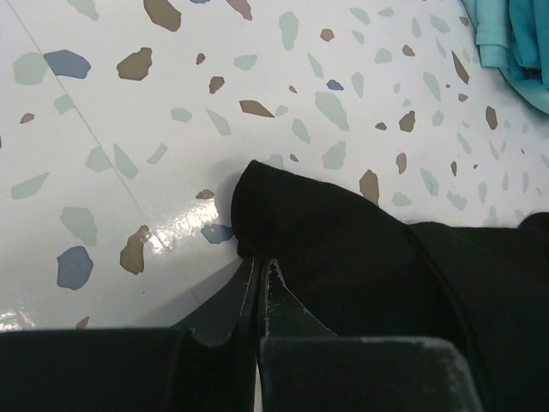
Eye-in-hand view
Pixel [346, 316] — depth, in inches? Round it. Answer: 6
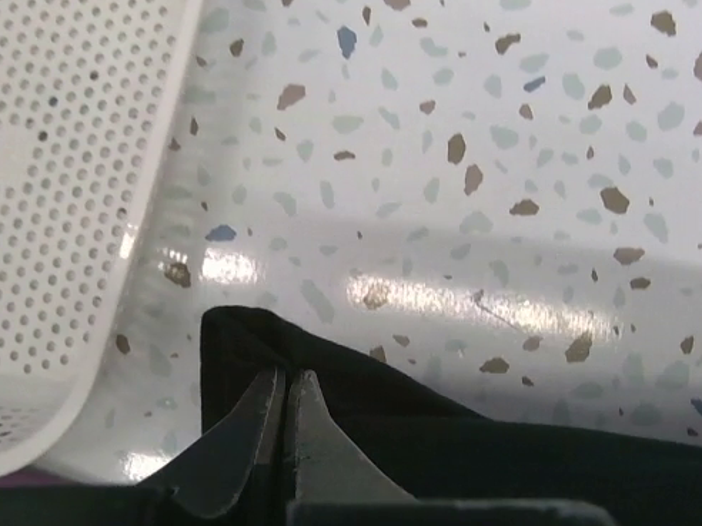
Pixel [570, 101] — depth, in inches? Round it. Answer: 15
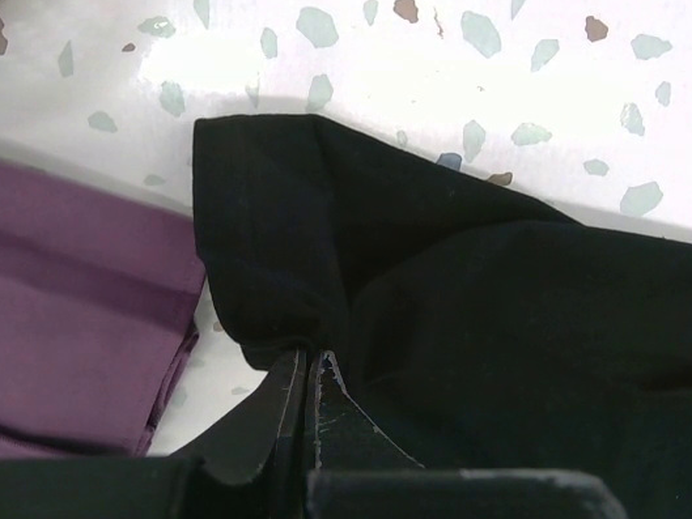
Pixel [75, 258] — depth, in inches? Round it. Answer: 8
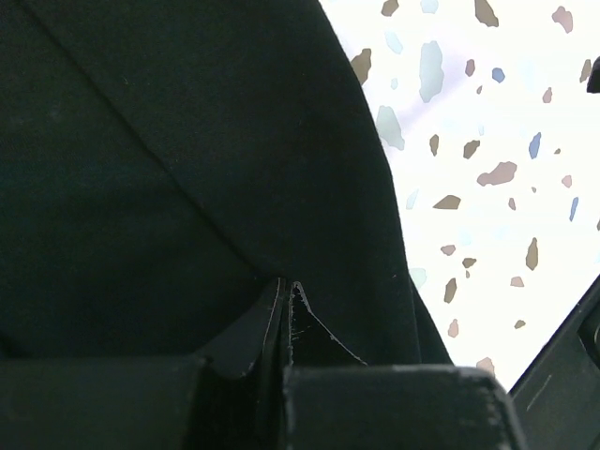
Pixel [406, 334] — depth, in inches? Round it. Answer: 7
